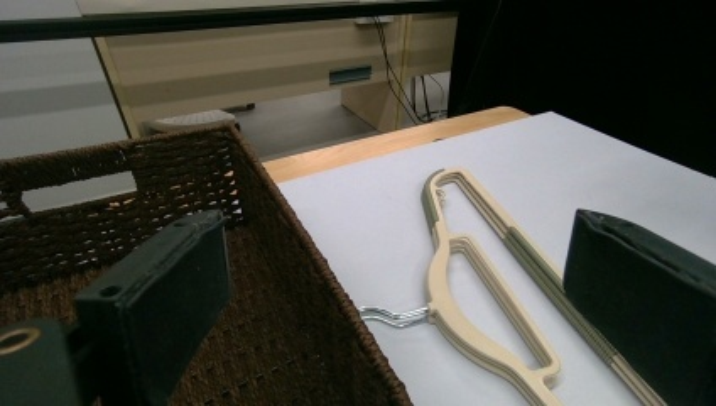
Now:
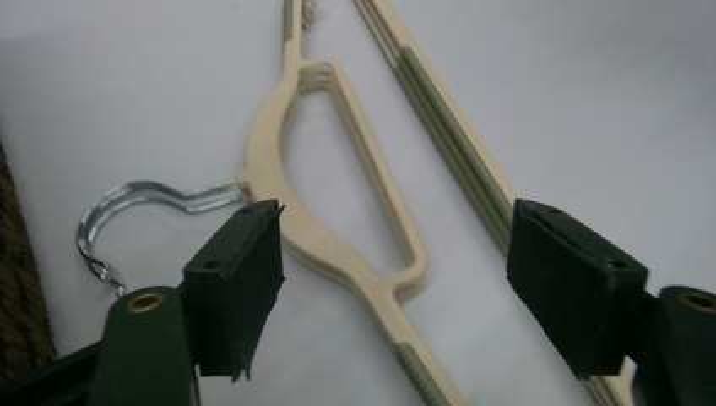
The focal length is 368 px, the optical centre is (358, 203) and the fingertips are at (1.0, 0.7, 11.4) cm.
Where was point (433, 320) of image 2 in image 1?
[571, 403]
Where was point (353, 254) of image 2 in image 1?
[511, 355]
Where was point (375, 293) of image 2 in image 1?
[532, 380]
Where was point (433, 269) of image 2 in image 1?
[563, 370]
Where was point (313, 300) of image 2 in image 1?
[487, 387]
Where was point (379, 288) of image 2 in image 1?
[533, 377]
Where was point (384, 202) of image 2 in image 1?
[519, 324]
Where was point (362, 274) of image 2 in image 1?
[520, 368]
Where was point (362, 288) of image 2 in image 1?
[523, 376]
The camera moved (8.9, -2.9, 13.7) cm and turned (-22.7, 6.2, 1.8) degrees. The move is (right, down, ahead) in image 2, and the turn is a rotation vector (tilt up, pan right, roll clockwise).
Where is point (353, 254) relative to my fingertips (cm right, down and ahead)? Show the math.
In image 1: (511, 355)
Lens distortion: small
With the camera's turn undone = (511, 355) rotated by (22.7, -6.2, -1.8) degrees = (459, 195)
Shift in x = 459 - 353 = 106 px
Pixels from centre = 459 - 358 = 101 px
Depth = (focal length · move right - pixels from centre · move ahead) / shift = (368 · 8.9 - 101 · 13.7) / 106 = (3275.2 - 1383.7) / 106 = 1891.5 / 106 = 17.8 cm
Right of the camera = (x - centre x) · depth / focal length = (353 - 358) · 17.8 / 368 = -0.2 cm
Down from the camera = (y - centre y) · depth / focal length = (254 - 203) · 17.8 / 368 = 2.5 cm
Offset = (right, down, depth) - fingertips = (-0.2, 2.5, 17.8) - (1.0, 0.7, 11.4) = (-1.2, 1.8, 6.4) cm
Would closing now pinch that exact spot? no
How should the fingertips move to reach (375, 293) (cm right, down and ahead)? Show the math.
In image 1: (532, 380)
Lens distortion: small
With the camera's turn undone = (532, 380) rotated by (22.7, -6.2, -1.8) degrees = (474, 214)
Shift in x = 474 - 375 = 99 px
Pixels from centre = 474 - 358 = 116 px
Depth = (focal length · move right - pixels from centre · move ahead) / shift = (368 · 8.9 - 116 · 13.7) / 99 = (3275.2 - 1589.2) / 99 = 1686 / 99 = 17.0 cm
Right of the camera = (x - centre x) · depth / focal length = (375 - 358) · 17.0 / 368 = 0.8 cm
Down from the camera = (y - centre y) · depth / focal length = (293 - 203) · 17.0 / 368 = 4.2 cm
Offset = (right, down, depth) - fingertips = (0.8, 4.2, 17.0) - (1.0, 0.7, 11.4) = (-0.2, 3.5, 5.6) cm
Would closing now pinch that exact spot? no
